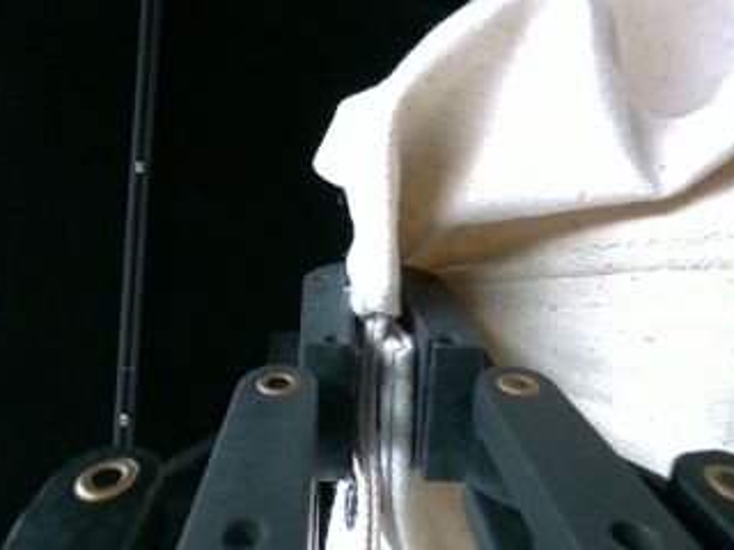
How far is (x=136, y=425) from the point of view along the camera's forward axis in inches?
42.46

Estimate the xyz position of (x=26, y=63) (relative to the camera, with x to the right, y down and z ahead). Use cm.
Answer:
(-69.1, -43.1, 95.2)

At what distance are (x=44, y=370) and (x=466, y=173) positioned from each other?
3.829ft

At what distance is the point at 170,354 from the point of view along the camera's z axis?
1.10m

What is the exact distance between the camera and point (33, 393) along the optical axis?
3.267ft

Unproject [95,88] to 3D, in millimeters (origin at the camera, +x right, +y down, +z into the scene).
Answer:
(-575, -396, 1006)

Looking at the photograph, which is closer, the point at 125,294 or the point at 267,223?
the point at 125,294

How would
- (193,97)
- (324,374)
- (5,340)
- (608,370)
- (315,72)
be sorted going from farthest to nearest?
(315,72)
(193,97)
(5,340)
(608,370)
(324,374)

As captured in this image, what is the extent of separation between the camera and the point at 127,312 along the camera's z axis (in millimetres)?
1055

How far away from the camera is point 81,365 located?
1.03 m

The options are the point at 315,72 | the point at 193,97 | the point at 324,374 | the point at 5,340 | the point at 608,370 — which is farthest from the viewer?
the point at 315,72

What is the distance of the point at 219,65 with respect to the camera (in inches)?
44.12

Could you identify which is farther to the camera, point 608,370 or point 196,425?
point 196,425

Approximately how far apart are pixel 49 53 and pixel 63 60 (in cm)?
2.7

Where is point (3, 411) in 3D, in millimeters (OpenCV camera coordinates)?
(-757, 285, 975)

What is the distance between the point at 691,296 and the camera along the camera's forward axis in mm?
102

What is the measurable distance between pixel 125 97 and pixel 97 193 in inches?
8.51

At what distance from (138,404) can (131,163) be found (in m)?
0.53

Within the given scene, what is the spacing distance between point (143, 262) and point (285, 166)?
0.40 m

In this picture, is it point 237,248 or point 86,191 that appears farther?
point 237,248

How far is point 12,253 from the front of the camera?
0.96 m

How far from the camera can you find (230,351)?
3.816 feet

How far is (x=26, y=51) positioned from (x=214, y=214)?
0.49 meters
